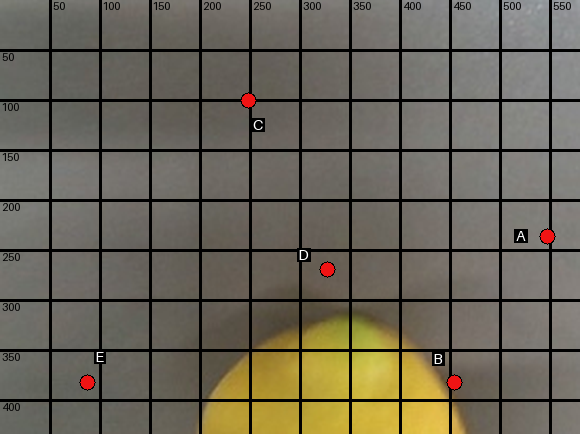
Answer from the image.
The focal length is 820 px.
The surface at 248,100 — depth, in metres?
0.183 m
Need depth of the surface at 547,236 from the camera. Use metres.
0.187 m
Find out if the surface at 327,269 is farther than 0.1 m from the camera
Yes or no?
yes
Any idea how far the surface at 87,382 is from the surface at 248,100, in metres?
0.079 m
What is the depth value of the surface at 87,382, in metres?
0.203 m
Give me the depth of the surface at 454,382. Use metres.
0.198 m
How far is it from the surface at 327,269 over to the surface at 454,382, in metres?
0.042 m
